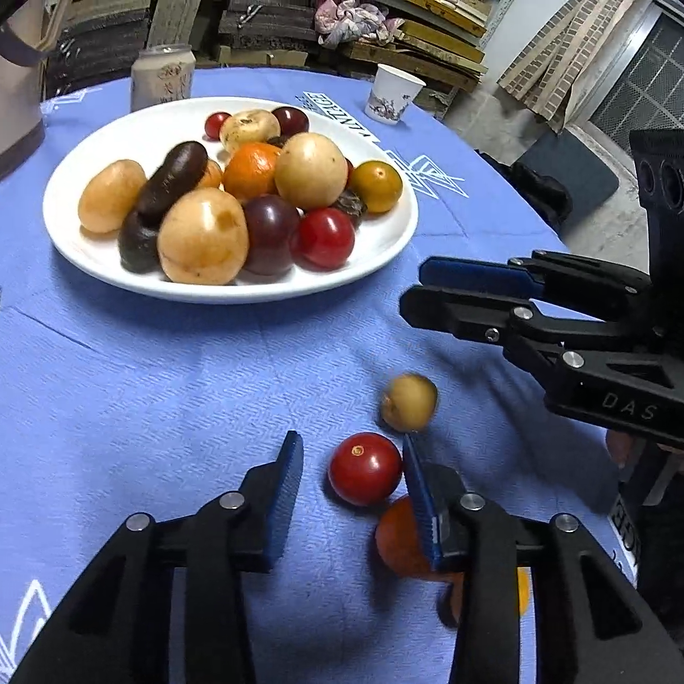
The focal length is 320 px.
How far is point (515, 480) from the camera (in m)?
0.164
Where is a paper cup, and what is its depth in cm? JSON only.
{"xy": [394, 91], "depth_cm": 32.8}
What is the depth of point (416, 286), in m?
0.121
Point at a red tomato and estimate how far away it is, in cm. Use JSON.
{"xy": [365, 469], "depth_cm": 11.3}
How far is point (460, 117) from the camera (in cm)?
130.9
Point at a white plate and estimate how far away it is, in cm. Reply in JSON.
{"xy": [142, 136], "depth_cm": 17.5}
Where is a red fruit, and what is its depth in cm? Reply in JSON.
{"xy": [213, 124], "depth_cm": 20.0}
